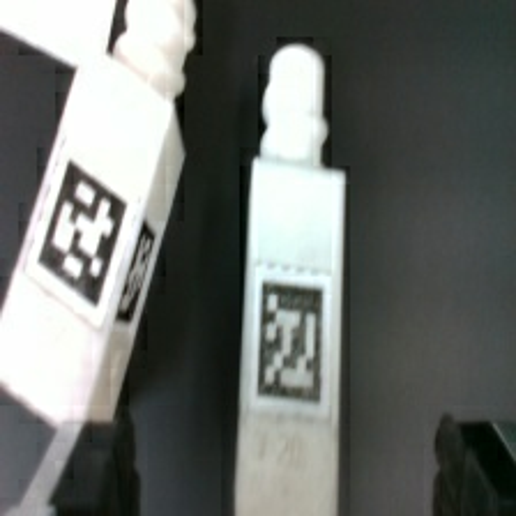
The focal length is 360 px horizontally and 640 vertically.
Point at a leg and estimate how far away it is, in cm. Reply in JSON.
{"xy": [296, 277], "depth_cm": 11.3}
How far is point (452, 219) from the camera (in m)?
0.150
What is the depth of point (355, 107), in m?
0.150
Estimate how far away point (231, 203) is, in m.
0.143
